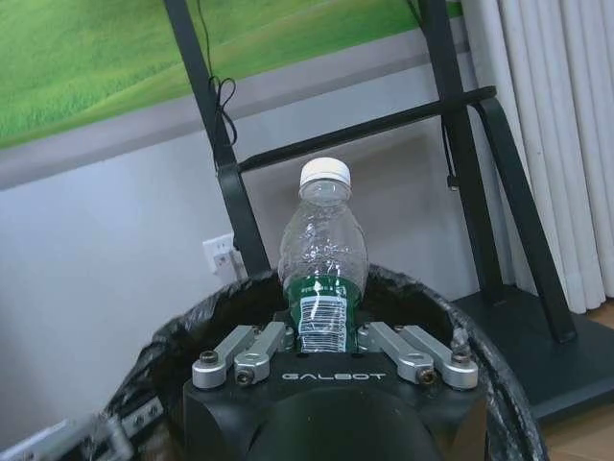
### Find the distance between the point at [63, 379] and the camera. Roughly is fine. Don't use digits.
Nine hundred fifty-two millimetres

### What's the distance from my viewpoint to the point at [496, 160]? Roughly is fine. Don't use digits.
Seven hundred seventeen millimetres

### What's the distance to the point at [198, 132] from the camera position? Roughly is fine. Don't use digits.
Eight hundred eighty-one millimetres

### What's the distance from my viewpoint to the point at [132, 110]? Roughly is fine. Don't use digits.
Eight hundred fifty-eight millimetres

### Estimate depth: the point at [477, 86]. Roughly is fine. Don't use digits.
Nine hundred ten millimetres

### How far away from the viewer does the point at [371, 161] sit? Roughly is fine. Don't use digits.
Nine hundred thirty-five millimetres

### How far is the point at [137, 29] from where the picture was taken? Roughly is fine. Don't use digits.
Eight hundred thirty millimetres

### Between the point at [496, 160] and the point at [132, 110], how far is it? Roughly is fine. Don't use digits.
Seven hundred ninety-one millimetres

